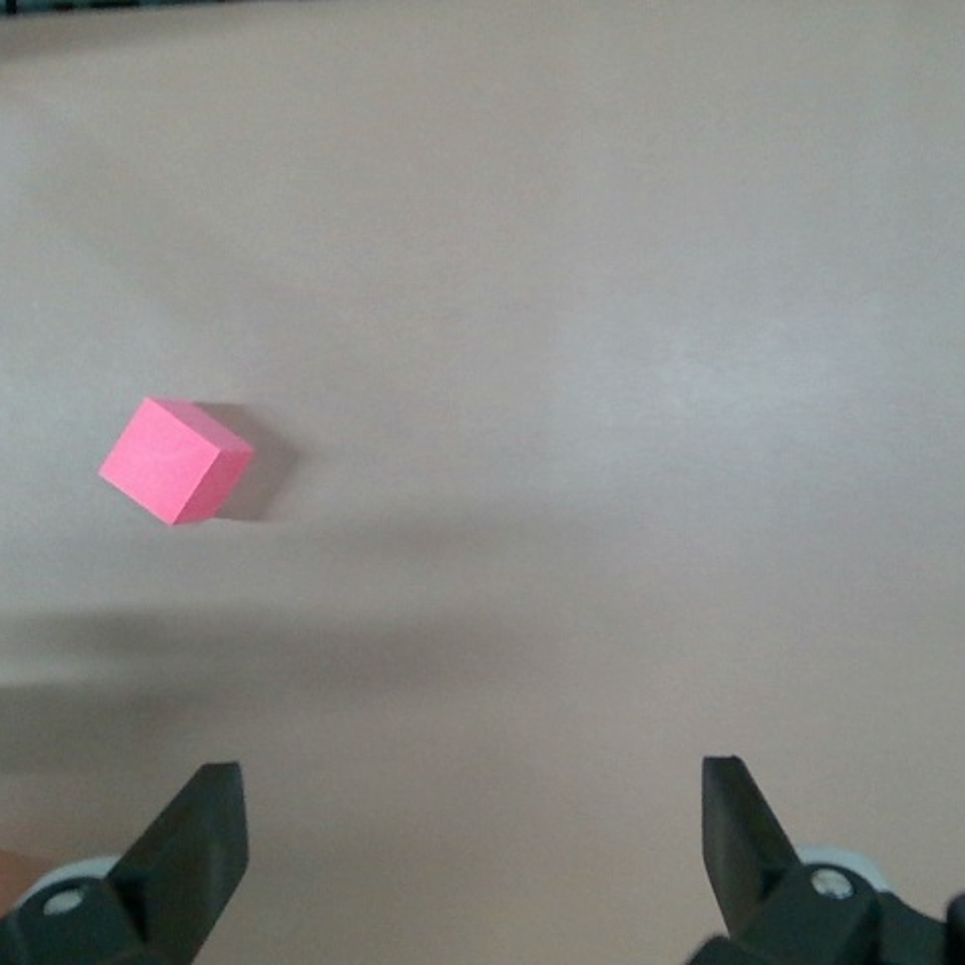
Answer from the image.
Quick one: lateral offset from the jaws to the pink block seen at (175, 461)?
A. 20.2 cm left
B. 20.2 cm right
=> A. 20.2 cm left
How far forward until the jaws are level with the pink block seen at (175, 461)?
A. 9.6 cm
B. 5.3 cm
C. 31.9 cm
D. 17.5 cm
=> C. 31.9 cm
